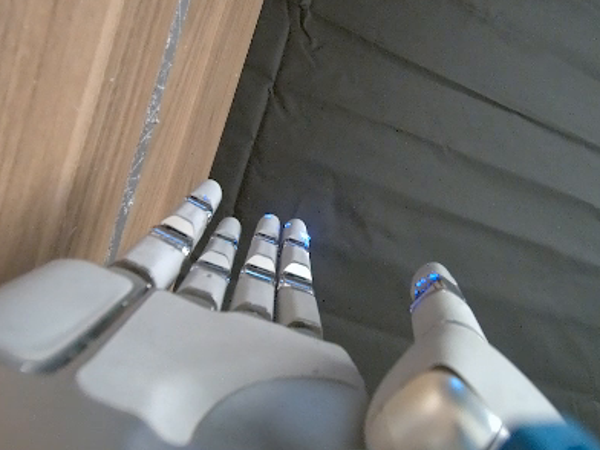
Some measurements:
[request] is the spot at (189, 28) more distant from the lens than the spot at (337, 112)
True or false?
[reply] False.
[request] Roughly how much farther back than the spot at (184, 94) is the spot at (300, 101) in meters? Round it. Digits only.
[reply] 0.21
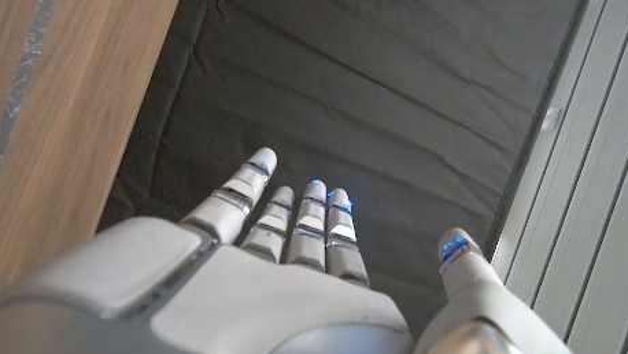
[request] is the spot at (67, 74) more distant from the lens than the spot at (265, 136)
True or false?
[reply] False.
[request] Roughly how much farther back than the spot at (194, 56) is the spot at (561, 180) in meters? Round it. Digits only.
[reply] 0.72
